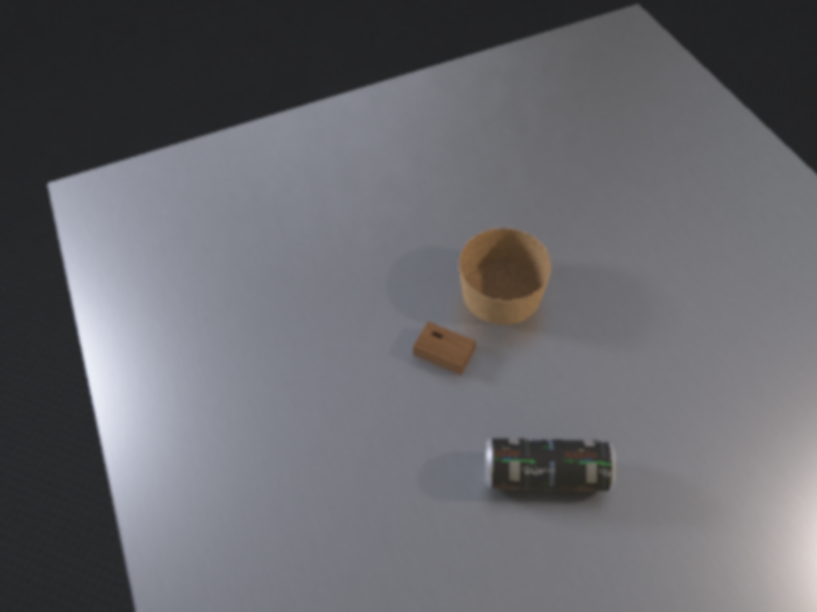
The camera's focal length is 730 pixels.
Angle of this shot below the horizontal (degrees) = 57
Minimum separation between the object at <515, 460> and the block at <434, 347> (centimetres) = 9.7
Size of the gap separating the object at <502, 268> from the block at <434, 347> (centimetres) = 4.0
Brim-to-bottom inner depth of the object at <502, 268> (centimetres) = 5.9
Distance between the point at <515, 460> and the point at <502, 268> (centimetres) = 28.9
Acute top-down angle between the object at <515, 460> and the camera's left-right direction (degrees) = 3
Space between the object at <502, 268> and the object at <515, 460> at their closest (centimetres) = 16.1
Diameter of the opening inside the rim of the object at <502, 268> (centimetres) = 11.0
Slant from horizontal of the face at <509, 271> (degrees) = 1
